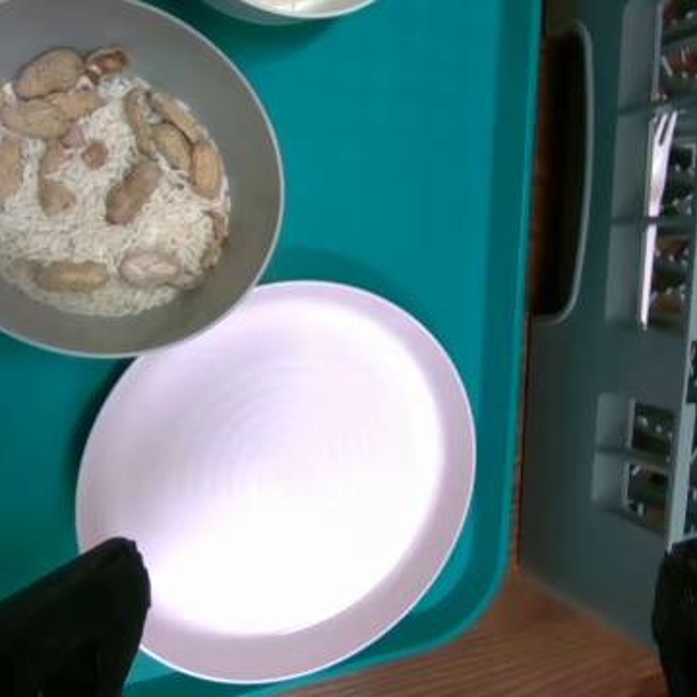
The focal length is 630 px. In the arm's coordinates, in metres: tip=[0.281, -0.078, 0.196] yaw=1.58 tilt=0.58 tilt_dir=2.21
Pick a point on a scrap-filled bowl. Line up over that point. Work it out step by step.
Scrap-filled bowl: pixel (10, 30)
Going straight down, the gripper lands at: (184, 376)
Gap right in the image ≈ -0.054 m
Gap up in the image ≈ 0.123 m
Image right, in the arm's axes = (cos(yaw), sin(yaw)) = (cos(1.58), sin(1.58)) = (-0.009, 1.000)
Image up, in the arm's axes = (-sin(yaw), cos(yaw)) = (-1.000, -0.009)
Move = gap right * image right + gap up * image up = -0.054 * (-0.009, 1.000) + 0.123 * (-1.000, -0.009) = (-0.123, -0.055) m
Target = tip + move = (0.281, -0.078) + (-0.123, -0.055) = (0.158, -0.133) m
Distance to move = sqrt((-0.123)^2 + (-0.055)^2) = 0.135 m
Already lined up (within 0.02 m)? 0.135 >= 0.02, so no
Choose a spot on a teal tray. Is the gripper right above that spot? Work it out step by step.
Teal tray: pixel (393, 86)
Going straight down, the gripper lands at: (184, 376)
Gap right in the image ≈ 0.102 m
Gap up in the image ≈ 0.134 m
Image right, in the arm's axes = (cos(yaw), sin(yaw)) = (cos(1.58), sin(1.58)) = (-0.009, 1.000)
Image up, in the arm's axes = (-sin(yaw), cos(yaw)) = (-1.000, -0.009)
Move = gap right * image right + gap up * image up = 0.102 * (-0.009, 1.000) + 0.134 * (-1.000, -0.009) = (-0.135, 0.101) m
Target = tip + move = (0.281, -0.078) + (-0.135, 0.101) = (0.146, 0.023) m
Distance to move = sqrt((-0.135)^2 + 0.101^2) = 0.169 m
Lined up (within 0.02 m)? 0.169 >= 0.02, so no
